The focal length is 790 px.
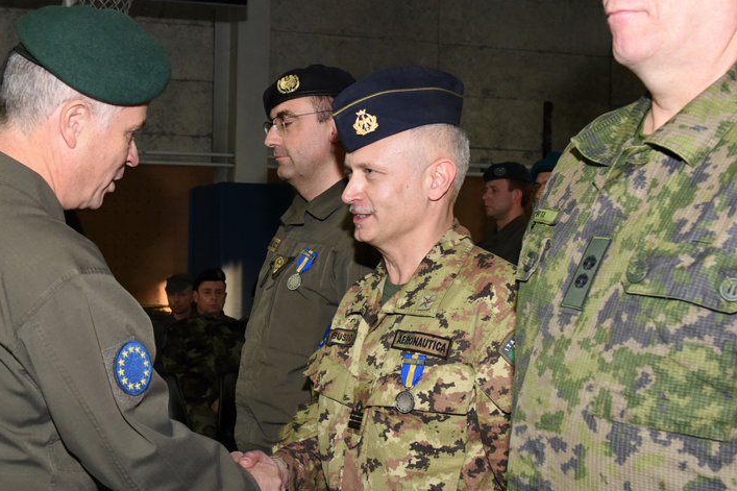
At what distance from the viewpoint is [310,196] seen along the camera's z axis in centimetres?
267

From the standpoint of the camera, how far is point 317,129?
2.66 m

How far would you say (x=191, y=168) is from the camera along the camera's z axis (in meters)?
7.51

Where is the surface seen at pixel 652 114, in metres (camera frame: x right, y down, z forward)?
(0.44, -0.21, 1.26)

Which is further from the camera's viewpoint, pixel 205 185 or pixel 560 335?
pixel 205 185

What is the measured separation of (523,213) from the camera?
5.23m

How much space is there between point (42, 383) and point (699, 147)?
1.03 m

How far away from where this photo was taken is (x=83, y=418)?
1232 millimetres

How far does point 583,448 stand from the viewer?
3.67 feet

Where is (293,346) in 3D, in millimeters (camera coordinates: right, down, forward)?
(-227, 304, 2379)

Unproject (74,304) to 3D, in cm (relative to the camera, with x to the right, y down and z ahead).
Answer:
(-46, 9, 121)

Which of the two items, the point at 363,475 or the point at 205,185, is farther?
the point at 205,185

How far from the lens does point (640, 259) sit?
3.62ft

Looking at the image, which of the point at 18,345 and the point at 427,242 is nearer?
the point at 18,345

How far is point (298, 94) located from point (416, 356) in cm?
132

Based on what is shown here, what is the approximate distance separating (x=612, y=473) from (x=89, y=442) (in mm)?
789

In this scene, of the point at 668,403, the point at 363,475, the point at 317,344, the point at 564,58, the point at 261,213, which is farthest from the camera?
the point at 564,58

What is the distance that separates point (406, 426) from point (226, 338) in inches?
121

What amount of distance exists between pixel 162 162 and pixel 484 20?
3.68 metres

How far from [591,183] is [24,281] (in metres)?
0.91

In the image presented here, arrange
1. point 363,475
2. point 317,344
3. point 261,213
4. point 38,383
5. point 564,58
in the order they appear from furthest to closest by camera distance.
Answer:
point 564,58
point 261,213
point 317,344
point 363,475
point 38,383

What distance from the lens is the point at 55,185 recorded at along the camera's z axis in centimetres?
140

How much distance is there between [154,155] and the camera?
291 inches
